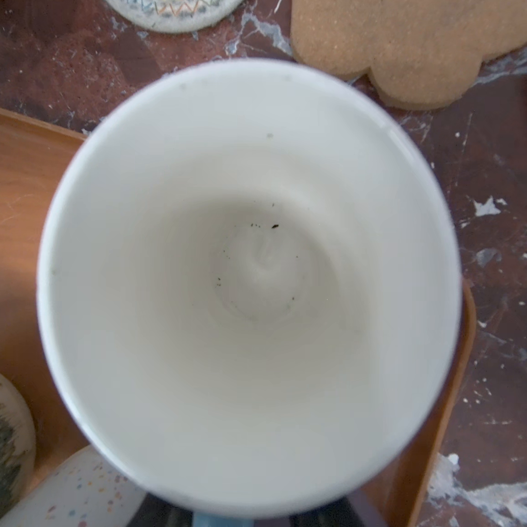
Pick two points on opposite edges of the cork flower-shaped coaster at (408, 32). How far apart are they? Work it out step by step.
Actual size ≈ 11.0 cm
Edge pixels: (291, 44), (523, 44)
Size in the image = 523 - 291 = 232 px
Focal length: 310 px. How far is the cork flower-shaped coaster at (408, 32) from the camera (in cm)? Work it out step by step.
Distance from the camera = focal length · actual size / size in the image = 310 · 11.0 / 232 = 14.7 cm
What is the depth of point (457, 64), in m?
0.151
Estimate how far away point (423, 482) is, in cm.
14.4
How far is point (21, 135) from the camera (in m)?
0.178
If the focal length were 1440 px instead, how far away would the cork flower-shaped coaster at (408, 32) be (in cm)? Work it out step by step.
Distance from the camera = focal length · actual size / size in the image = 1440 · 11.0 / 232 = 68.3 cm
